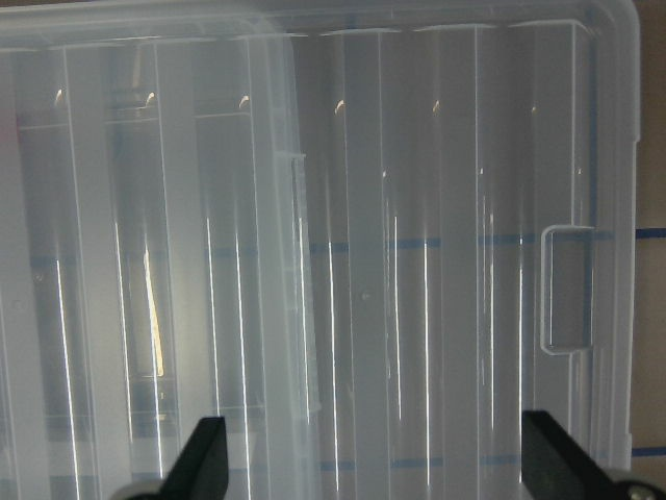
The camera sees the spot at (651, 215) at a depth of 0.512 meters.
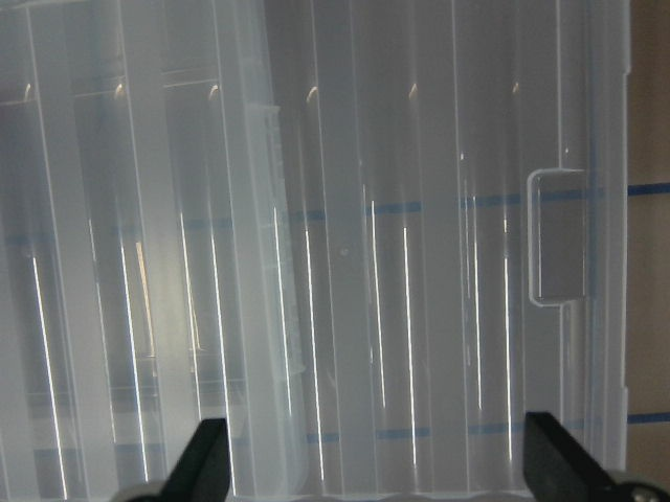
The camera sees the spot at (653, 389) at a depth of 0.506 meters.
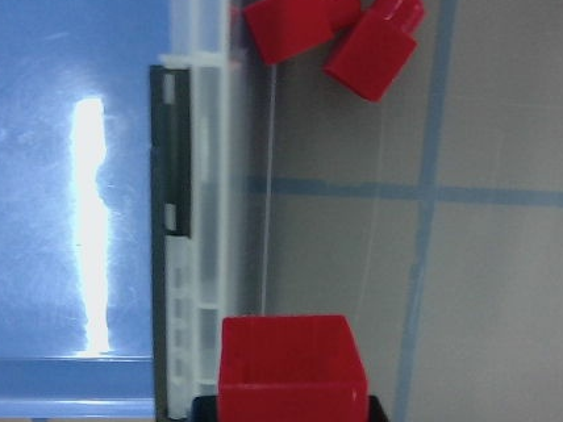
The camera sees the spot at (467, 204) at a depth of 0.400 meters.
